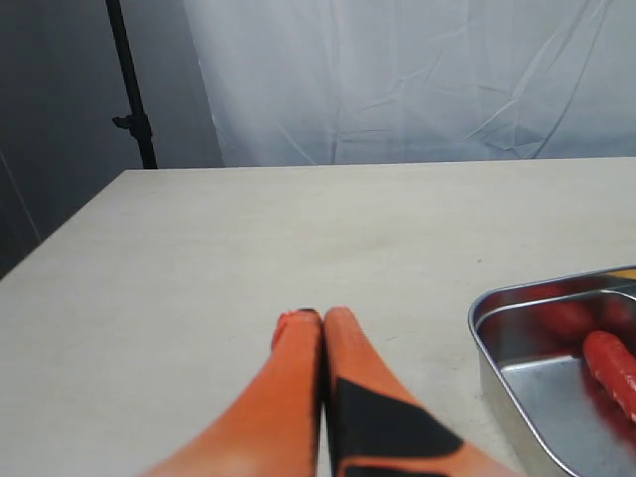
Question: Report the point-to-point distance between the point at column 295, row 207 and the point at column 230, row 366. (in millimeters) A rough figure will do. Just the number.
Answer: 252

Question: closest to cam between the point at column 295, row 207 and the point at column 275, row 80?
Answer: point at column 295, row 207

Question: Could you estimate how far the point at column 236, row 387 is from the camera in millimeters? A rough figure will do. Just the number.
Answer: 369

Question: how far away is the point at column 449, row 249 from the camera in this shot
(in millimeters) A rough figure will do. Just the number.
Answer: 494

Question: What distance separates the point at column 449, row 249 from the point at column 275, row 80 in millimeters? A rough figure will do. Just the number.
Answer: 383

Question: Report the depth value at the point at column 459, row 164. (in millimeters) A rough figure will do. Just the number.
Answer: 662

Question: What's the camera's distance to the point at column 230, row 366 in millimeters? A rough figure will do. Just the number.
Answer: 387

Question: Please verify whether the lens is less than 500 millimeters from the point at column 48, row 55. (yes/no)
Answer: No

